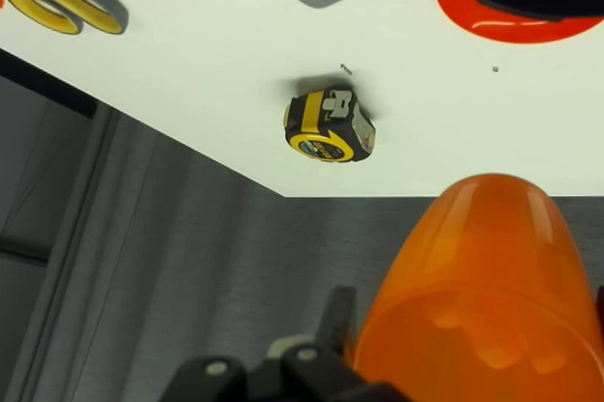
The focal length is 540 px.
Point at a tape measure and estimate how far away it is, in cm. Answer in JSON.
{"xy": [328, 128], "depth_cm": 44.8}
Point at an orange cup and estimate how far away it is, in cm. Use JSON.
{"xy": [480, 337], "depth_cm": 18.6}
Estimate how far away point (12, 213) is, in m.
2.113
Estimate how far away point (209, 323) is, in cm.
147.4
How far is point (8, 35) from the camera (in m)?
0.505
